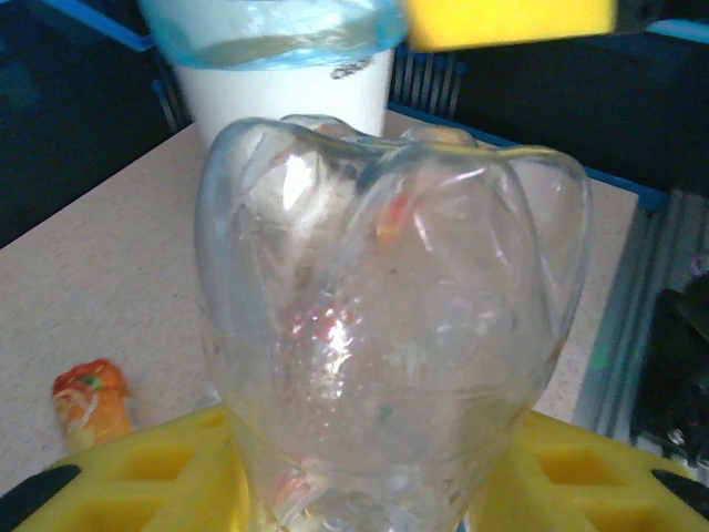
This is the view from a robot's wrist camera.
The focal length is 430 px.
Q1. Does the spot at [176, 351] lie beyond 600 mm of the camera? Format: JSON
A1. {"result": false}

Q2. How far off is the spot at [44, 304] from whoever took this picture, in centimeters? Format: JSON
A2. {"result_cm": 51.2}

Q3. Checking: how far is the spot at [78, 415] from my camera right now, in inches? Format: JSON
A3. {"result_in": 14.5}

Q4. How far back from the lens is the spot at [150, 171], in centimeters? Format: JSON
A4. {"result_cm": 67.2}

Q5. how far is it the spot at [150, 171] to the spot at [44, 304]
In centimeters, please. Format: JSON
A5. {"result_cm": 25.7}

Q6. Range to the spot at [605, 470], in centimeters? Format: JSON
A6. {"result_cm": 6.6}

